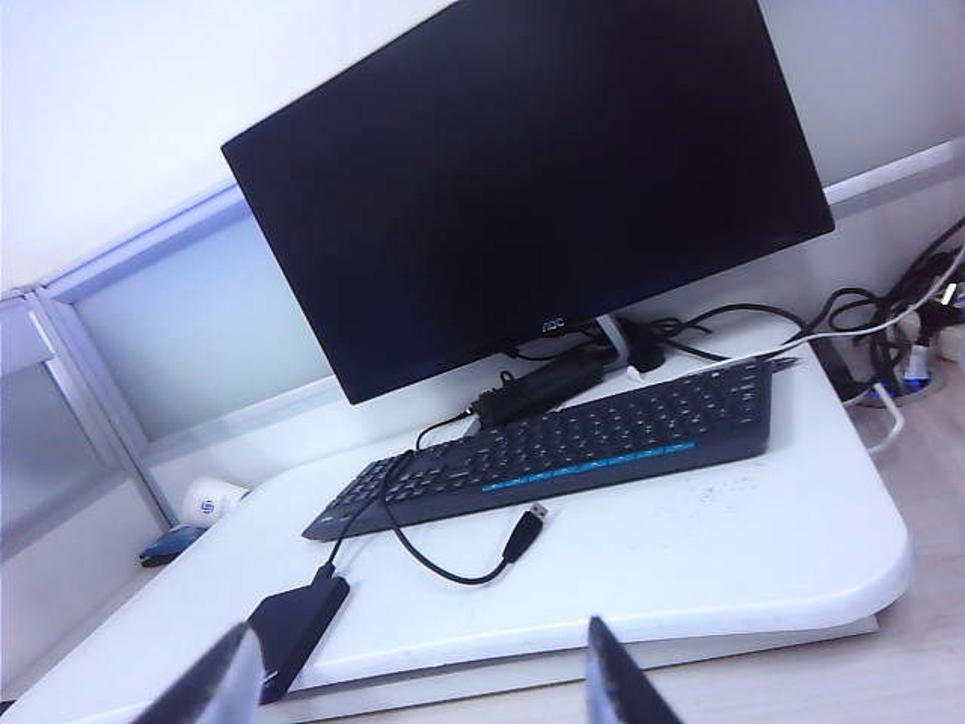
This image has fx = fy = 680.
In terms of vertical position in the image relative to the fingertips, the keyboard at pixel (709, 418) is further up.
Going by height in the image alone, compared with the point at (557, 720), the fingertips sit higher.
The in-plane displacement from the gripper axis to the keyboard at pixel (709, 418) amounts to 16.3 centimeters to the right and 22.1 centimeters down.
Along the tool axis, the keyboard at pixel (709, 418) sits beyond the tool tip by 35.2 centimeters.
